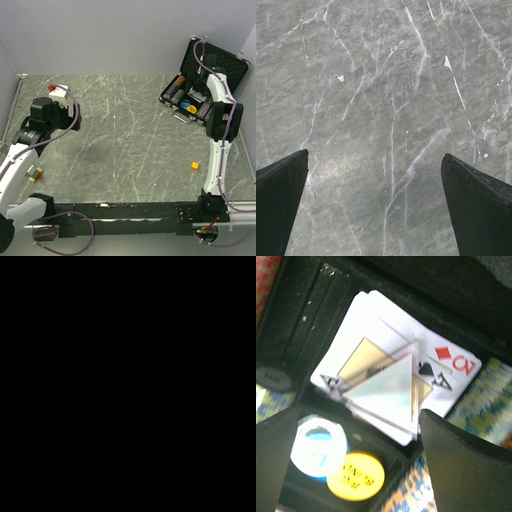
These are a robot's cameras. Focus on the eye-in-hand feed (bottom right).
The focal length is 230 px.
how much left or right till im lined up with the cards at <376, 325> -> Laterally, the cards at <376, 325> lies away from the gripper tips by 0.012 m right.
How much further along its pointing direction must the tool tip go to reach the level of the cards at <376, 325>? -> In the pointing direction, the distance still to close between the jaws and the cards at <376, 325> is 0.044 m.
